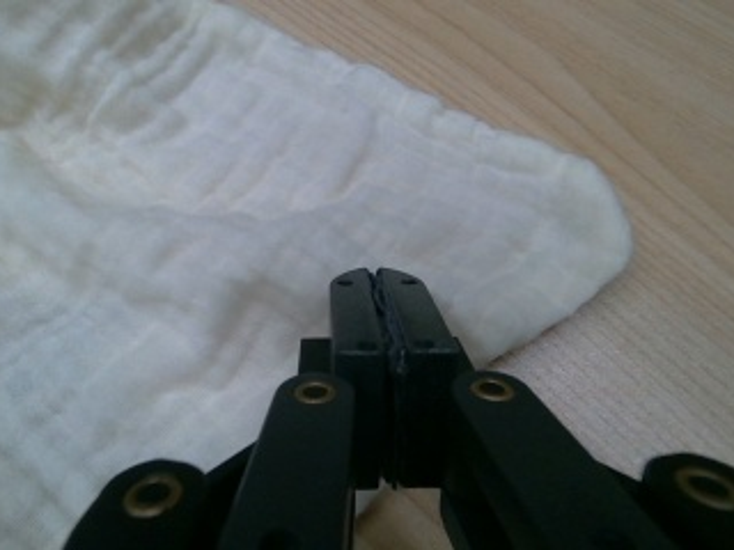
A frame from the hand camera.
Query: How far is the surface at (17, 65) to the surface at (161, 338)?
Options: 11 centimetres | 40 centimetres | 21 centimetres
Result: 11 centimetres
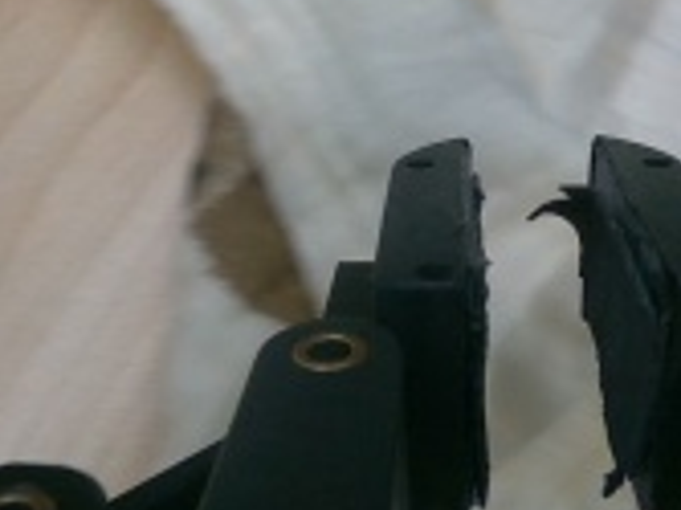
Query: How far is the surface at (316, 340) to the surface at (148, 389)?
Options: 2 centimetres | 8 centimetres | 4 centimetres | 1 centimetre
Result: 8 centimetres
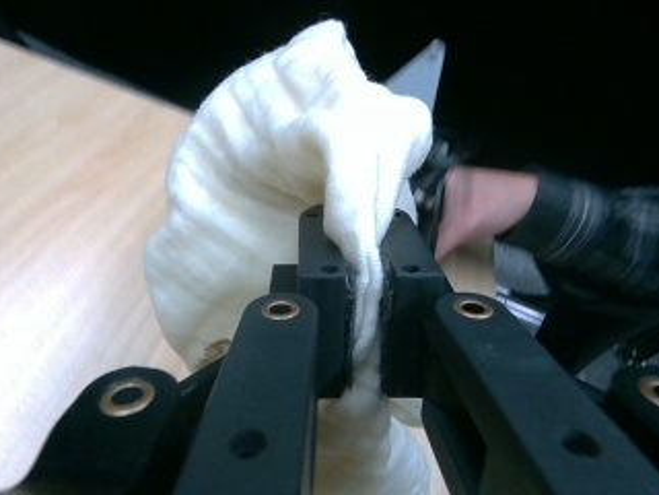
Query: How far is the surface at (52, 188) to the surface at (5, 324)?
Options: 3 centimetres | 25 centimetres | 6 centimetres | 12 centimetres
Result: 12 centimetres
